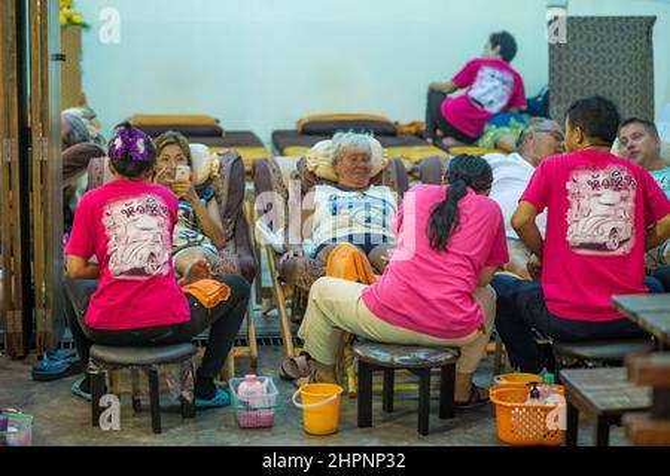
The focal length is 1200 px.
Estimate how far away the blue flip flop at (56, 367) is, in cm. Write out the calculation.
Opposite edges: (30, 372), (80, 363)
Physical span ~ 24.4 cm
Span in the image = sqrt((80 - 30)**2 + (372 - 363)**2) = 51 px
Depth = focal length * physical span / span in the image = 1200 * 24.4 / 51 = 574.1 cm
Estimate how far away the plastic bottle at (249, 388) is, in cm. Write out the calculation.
Opposite edges: (251, 373), (251, 407)
Physical span ~ 13.8 cm
Span in the image = 407 - 373 = 34 px
Depth = focal length * physical span / span in the image = 1200 * 13.8 / 34 = 487.1 cm
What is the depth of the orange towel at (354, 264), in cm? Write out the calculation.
Opposite edges: (325, 264), (378, 276)
Physical span ~ 24.9 cm
Span in the image = sqrt((378 - 325)**2 + (276 - 264)**2) = 54 px
Depth = focal length * physical span / span in the image = 1200 * 24.9 / 54 = 553.3 cm
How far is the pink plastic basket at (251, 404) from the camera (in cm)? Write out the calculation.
Opposite edges: (254, 374), (254, 428)
Physical span ~ 22.4 cm
Span in the image = 428 - 374 = 54 px
Depth = focal length * physical span / span in the image = 1200 * 22.4 / 54 = 497.8 cm
